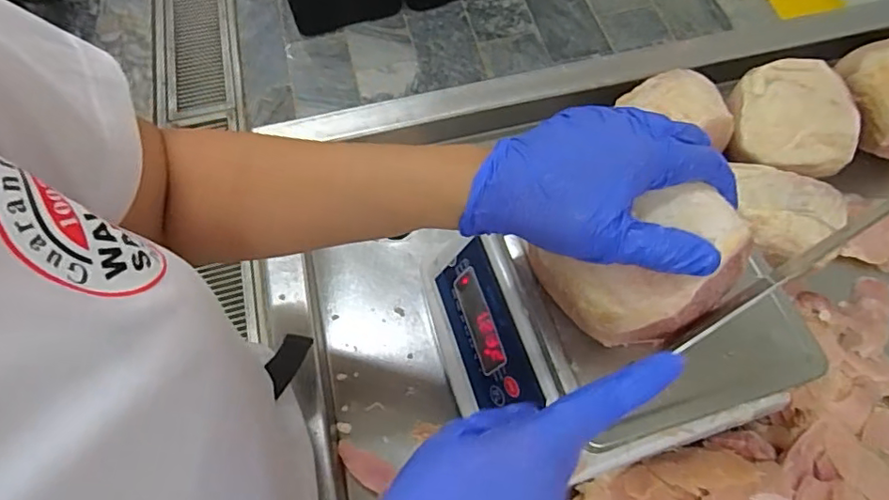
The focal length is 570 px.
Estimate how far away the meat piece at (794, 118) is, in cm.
58.6
